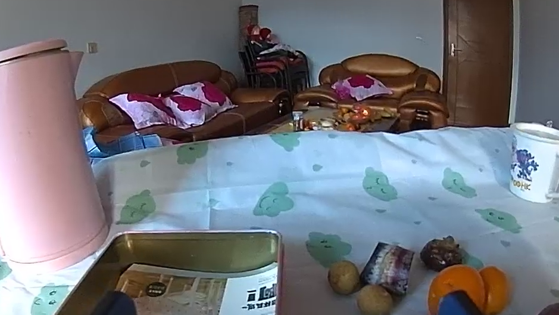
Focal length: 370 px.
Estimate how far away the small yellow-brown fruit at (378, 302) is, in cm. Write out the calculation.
True size ~ 2.7 cm
Endpoints: (356, 302), (393, 302)
Size in pixels = 393 - 356 = 37 px
Distance from the camera = focal length * true size / size in pixels = 370 * 2.7 / 37 = 27.0 cm
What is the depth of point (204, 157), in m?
0.489
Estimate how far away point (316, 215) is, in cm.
42.4
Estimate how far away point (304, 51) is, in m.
4.387
